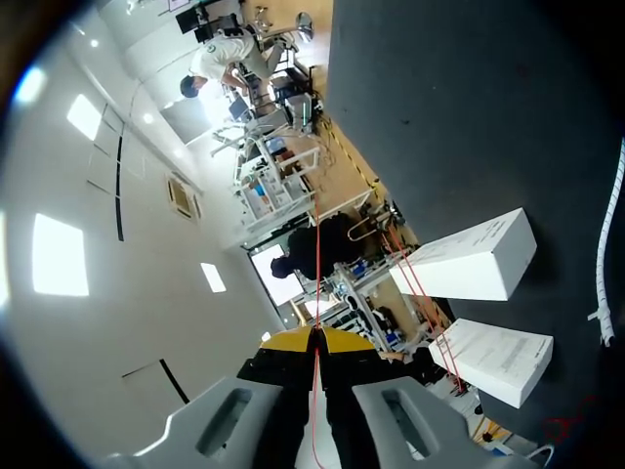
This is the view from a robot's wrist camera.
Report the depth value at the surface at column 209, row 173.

481.8 cm.

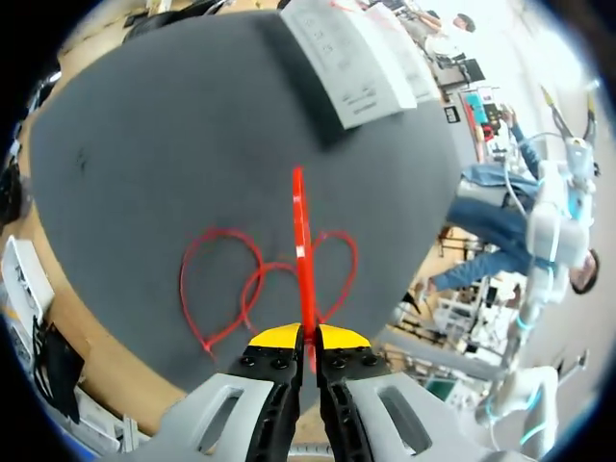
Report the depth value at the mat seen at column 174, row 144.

15.7 cm.

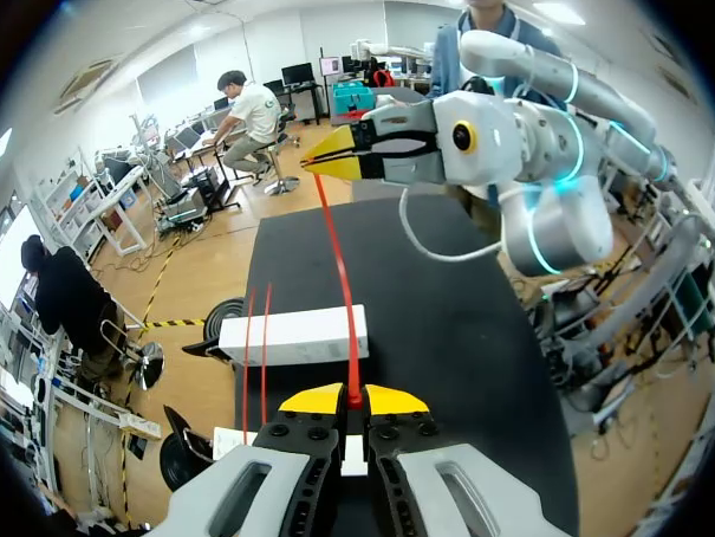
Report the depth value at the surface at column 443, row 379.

44.0 cm.

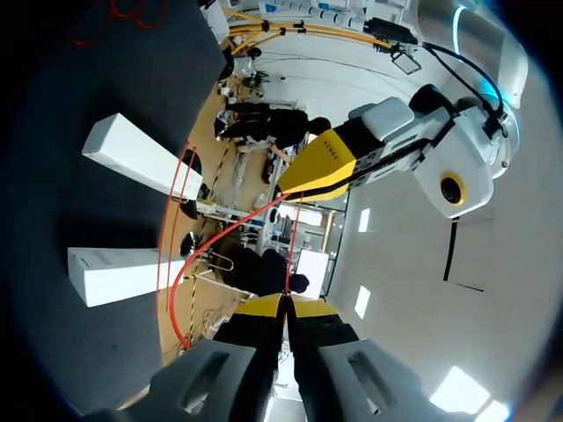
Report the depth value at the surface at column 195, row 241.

184.5 cm.

